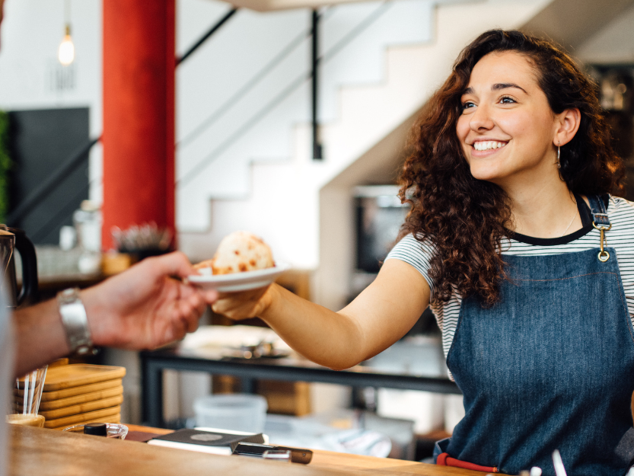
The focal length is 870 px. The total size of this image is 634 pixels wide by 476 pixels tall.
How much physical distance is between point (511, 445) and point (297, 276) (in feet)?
13.4

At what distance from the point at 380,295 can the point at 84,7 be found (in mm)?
7896

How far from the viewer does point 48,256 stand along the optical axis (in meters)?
5.85

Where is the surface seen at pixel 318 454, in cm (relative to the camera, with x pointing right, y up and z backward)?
(0, -45, -181)

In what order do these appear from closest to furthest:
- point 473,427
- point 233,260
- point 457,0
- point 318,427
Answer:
point 233,260
point 473,427
point 318,427
point 457,0

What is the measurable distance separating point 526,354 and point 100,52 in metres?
8.02

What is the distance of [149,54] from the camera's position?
5.56m

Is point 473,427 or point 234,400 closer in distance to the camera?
point 473,427

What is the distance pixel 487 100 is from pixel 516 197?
0.73 feet

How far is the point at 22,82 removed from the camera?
31.9 ft

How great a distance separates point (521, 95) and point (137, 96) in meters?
4.06

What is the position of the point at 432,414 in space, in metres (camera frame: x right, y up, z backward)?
(0.71, -1.09, -5.33)

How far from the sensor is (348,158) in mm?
5646

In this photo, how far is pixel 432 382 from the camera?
2572mm

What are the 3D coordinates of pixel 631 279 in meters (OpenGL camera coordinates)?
(0.65, -0.09, -1.79)

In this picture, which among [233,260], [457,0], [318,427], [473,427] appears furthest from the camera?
[457,0]

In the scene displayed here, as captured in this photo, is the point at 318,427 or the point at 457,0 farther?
the point at 457,0

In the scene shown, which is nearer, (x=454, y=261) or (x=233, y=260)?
(x=233, y=260)

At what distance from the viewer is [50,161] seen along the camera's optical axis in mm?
9583

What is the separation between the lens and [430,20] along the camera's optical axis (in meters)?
5.33

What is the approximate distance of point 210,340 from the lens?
4.65 meters

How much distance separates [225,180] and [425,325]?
1767 millimetres

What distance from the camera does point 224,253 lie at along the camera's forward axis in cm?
126
